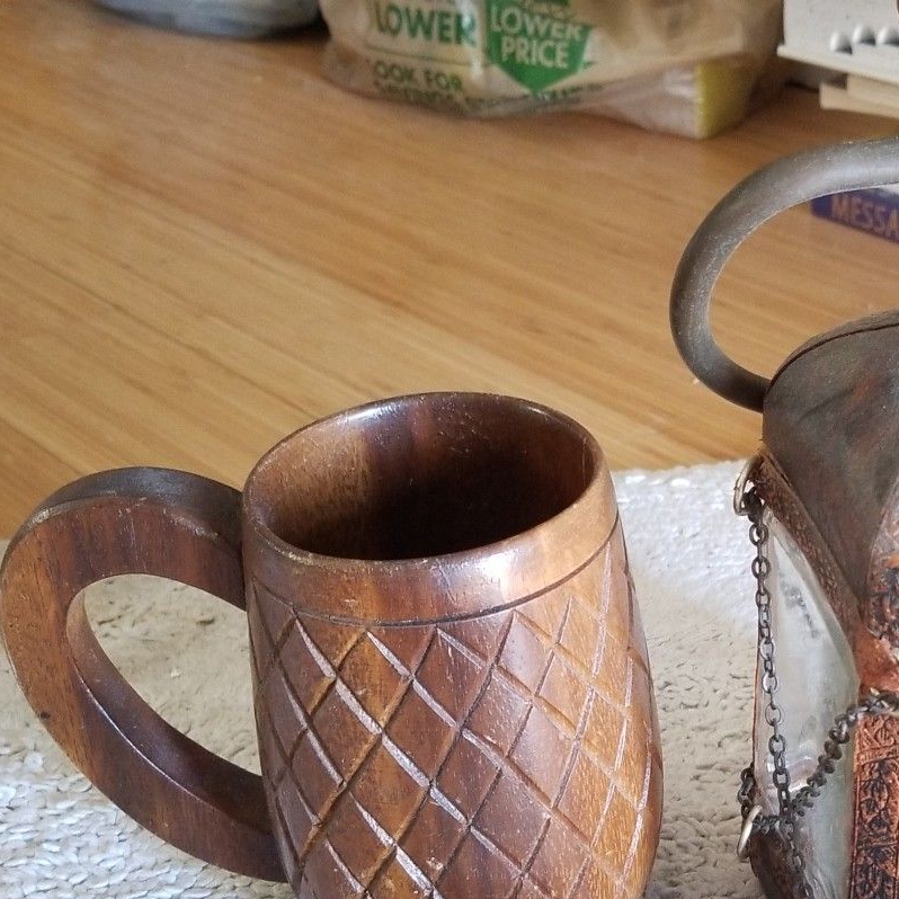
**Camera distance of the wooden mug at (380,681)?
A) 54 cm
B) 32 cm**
A) 54 cm

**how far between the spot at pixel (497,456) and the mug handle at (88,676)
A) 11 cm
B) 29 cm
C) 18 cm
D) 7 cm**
A) 11 cm

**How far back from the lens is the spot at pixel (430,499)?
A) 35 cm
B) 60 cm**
B) 60 cm

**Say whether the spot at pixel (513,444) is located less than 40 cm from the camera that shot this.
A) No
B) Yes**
A) No

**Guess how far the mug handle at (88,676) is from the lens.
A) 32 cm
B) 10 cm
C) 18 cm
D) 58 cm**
D) 58 cm

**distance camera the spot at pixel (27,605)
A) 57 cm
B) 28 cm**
A) 57 cm

